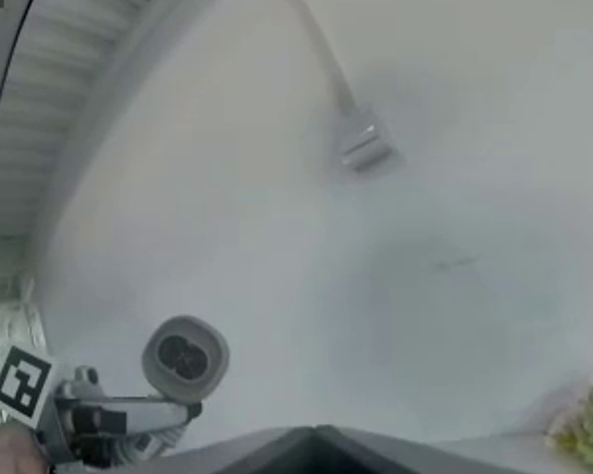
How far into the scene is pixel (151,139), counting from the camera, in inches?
40 inches
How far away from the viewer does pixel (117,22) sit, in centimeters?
125 centimeters
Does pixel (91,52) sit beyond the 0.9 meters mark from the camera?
yes
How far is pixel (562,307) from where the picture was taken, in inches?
14 inches
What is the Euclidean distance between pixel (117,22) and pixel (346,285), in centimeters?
170 centimeters
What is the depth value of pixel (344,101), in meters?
0.59 meters
